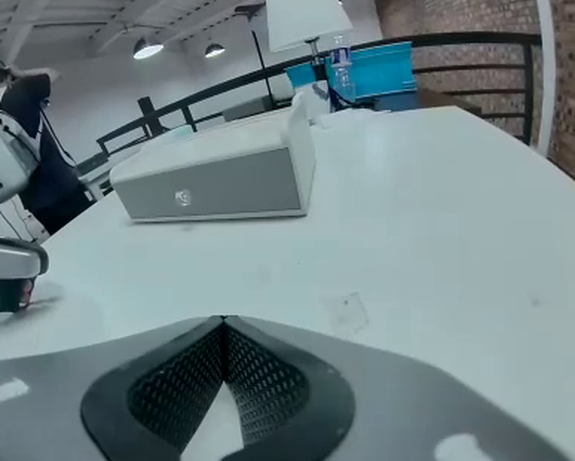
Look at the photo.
Question: which one closer to camera, the box at [217, 180] or pixel [342, 314]? Not visible? Then just say "NOT_FOUND".
Answer: pixel [342, 314]

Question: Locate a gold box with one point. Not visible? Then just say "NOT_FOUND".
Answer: NOT_FOUND

